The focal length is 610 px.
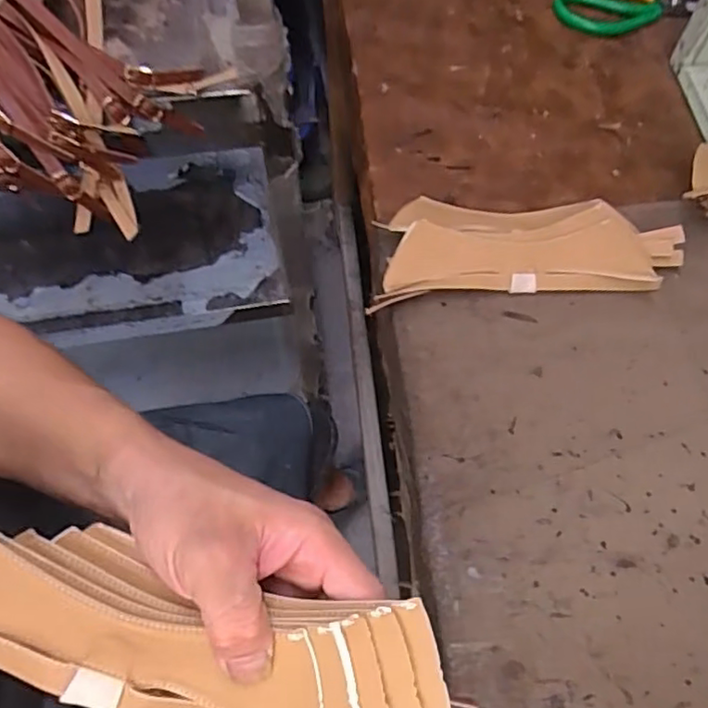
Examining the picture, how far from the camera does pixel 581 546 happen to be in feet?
1.174

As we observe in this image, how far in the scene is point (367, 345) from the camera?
3.555ft

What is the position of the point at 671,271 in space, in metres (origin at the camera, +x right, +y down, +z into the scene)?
(0.241, -0.060, 0.447)

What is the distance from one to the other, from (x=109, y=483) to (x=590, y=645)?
27.7 cm

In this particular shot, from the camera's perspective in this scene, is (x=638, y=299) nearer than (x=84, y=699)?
No

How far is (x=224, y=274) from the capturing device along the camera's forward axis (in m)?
0.764

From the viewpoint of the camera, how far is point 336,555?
0.821 feet

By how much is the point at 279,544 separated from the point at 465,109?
424 mm

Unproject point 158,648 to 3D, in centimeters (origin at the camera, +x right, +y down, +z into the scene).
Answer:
(-7.7, 11.9, 23.8)

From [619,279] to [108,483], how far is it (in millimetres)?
366

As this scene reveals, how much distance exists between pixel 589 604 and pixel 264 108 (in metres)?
0.432

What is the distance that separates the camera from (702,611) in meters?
0.337

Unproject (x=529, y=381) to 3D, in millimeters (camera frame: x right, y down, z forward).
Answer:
(124, 22, 414)

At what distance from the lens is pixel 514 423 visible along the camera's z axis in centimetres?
39.7

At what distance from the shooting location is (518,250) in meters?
0.445

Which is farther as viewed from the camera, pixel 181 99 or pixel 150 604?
pixel 181 99

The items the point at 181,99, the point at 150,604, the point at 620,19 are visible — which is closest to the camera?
the point at 150,604

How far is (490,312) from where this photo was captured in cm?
43.8

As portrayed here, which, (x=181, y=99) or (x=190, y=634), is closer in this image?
(x=190, y=634)

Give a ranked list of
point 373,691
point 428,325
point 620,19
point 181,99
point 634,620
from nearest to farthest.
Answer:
point 373,691 < point 634,620 < point 428,325 < point 181,99 < point 620,19

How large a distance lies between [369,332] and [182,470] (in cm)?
83.3

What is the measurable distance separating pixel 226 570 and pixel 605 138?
0.477 meters

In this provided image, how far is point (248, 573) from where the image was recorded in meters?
0.233
